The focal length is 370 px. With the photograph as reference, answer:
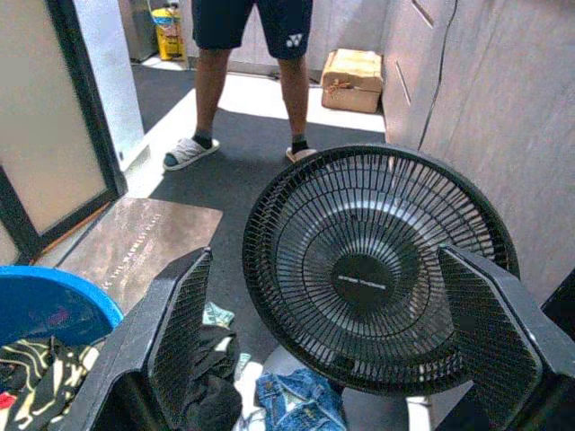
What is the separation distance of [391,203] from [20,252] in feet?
3.28

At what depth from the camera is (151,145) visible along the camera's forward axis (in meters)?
1.51

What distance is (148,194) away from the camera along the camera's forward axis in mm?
1271

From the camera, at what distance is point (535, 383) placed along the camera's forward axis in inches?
2.67

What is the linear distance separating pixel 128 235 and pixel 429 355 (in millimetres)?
943

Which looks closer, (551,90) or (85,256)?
(551,90)

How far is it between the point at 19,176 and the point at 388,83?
148.2cm

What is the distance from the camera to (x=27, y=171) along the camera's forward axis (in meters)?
0.93

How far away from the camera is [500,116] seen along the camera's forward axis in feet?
2.03

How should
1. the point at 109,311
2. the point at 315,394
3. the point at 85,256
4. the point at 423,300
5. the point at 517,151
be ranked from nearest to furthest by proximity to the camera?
the point at 109,311 < the point at 423,300 < the point at 517,151 < the point at 315,394 < the point at 85,256

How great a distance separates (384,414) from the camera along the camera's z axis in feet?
2.54

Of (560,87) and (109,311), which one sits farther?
(560,87)

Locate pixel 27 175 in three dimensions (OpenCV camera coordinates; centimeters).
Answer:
(-66.6, -10.0, 93.2)

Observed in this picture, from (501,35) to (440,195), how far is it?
1.500ft

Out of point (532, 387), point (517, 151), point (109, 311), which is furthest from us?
point (517, 151)

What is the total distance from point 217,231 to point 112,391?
1.11 m

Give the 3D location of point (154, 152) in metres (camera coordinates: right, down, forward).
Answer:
(-0.535, -0.252, 1.474)

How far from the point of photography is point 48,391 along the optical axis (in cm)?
40.8

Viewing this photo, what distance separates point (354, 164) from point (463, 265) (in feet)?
1.09

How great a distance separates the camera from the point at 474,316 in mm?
94

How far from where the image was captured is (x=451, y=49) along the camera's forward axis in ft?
2.96

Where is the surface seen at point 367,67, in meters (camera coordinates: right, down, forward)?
(0.406, -0.736, 1.823)

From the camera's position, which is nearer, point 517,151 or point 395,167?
point 395,167
